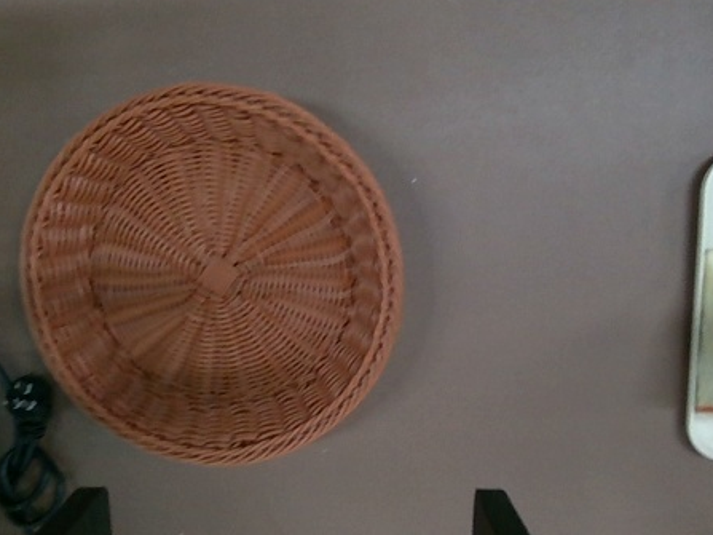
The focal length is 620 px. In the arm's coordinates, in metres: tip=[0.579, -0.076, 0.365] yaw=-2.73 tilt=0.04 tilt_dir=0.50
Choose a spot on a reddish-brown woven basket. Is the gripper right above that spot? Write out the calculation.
Reddish-brown woven basket: pixel (212, 256)
Going straight down, the gripper lands at: (341, 293)
Gap right in the picture ~ -0.105 m
Gap up in the picture ~ 0.030 m
Picture right, in the arm's axes = (cos(yaw), sin(yaw)) = (cos(-2.73), sin(-2.73)) = (-0.916, -0.400)
Picture up, in the arm's axes = (-sin(yaw), cos(yaw)) = (0.400, -0.916)
Move = gap right * picture right + gap up * picture up = -0.105 * (-0.916, -0.400) + 0.030 * (0.400, -0.916) = (0.108, 0.015) m
Target = tip + move = (0.579, -0.076) + (0.108, 0.015) = (0.687, -0.061) m
Distance to move = sqrt(0.108**2 + 0.015**2) = 0.109 m
Lined up (within 0.02 m)? 0.109 >= 0.02, so no
